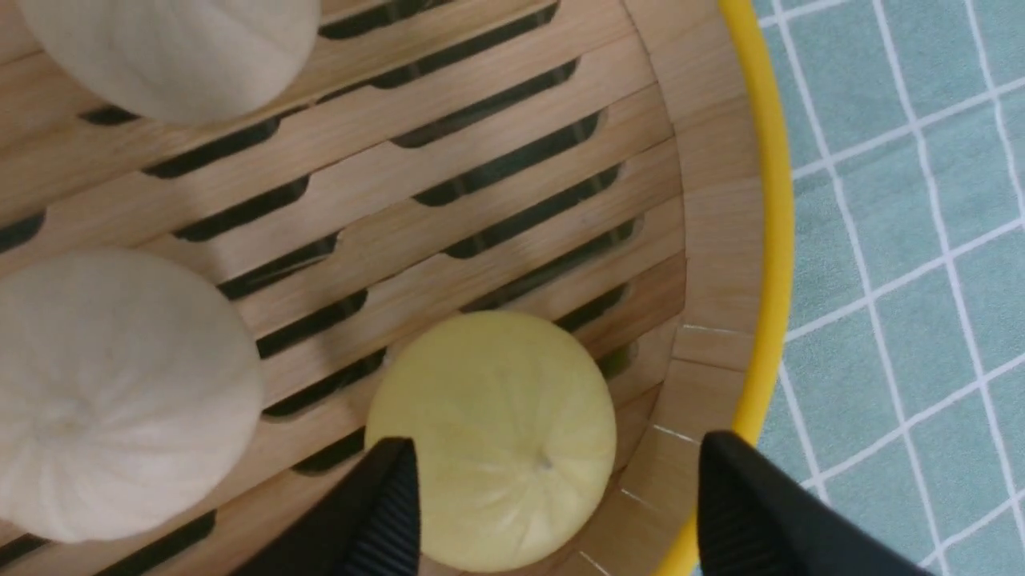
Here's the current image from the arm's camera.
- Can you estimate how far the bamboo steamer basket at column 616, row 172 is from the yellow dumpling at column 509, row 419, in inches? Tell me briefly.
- About 3.3 inches, straight-line.
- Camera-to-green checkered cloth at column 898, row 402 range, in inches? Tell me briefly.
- Maybe 10.5 inches.
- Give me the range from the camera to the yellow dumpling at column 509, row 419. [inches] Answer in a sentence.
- The depth is 5.7 inches.
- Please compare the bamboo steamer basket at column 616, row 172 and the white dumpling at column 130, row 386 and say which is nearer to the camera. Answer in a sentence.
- The nearer one is the white dumpling.
